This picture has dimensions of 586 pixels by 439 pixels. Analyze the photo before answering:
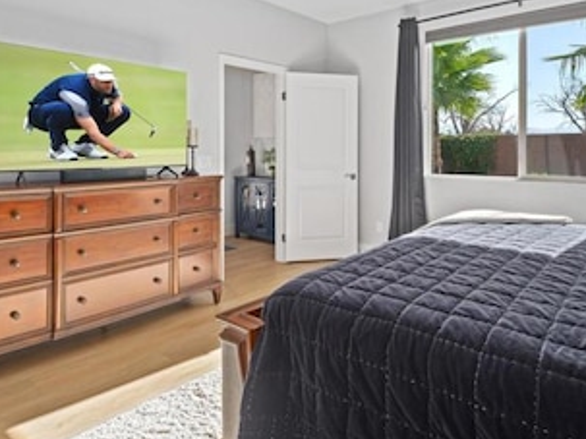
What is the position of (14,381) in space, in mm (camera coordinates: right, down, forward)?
(-1456, 813, 2625)

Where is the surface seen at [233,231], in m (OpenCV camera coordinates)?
(-0.81, 0.09, 6.45)

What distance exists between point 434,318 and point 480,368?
0.19 meters

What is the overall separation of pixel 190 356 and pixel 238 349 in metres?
1.37

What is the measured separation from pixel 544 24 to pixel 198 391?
12.6 feet

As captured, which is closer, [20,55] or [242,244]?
[20,55]

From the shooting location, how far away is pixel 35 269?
2.70m

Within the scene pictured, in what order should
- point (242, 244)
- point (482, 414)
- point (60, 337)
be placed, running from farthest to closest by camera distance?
1. point (242, 244)
2. point (60, 337)
3. point (482, 414)

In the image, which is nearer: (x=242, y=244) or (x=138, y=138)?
(x=138, y=138)

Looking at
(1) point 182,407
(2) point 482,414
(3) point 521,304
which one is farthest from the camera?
(1) point 182,407

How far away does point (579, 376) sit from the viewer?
100 centimetres

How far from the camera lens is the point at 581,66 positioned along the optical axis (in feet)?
12.1

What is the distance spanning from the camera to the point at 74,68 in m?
2.86

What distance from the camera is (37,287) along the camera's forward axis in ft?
8.92

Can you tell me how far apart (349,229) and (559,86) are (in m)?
2.46

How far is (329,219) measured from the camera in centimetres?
502

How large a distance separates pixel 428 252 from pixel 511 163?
2738 millimetres

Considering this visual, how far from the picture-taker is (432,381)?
117 centimetres

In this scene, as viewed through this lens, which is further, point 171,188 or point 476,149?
point 476,149

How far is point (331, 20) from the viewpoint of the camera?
16.3 feet

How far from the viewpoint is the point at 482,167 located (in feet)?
14.2

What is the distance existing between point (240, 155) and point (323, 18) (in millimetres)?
2314

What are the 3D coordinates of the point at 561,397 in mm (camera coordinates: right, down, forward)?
(545, 345, 992)
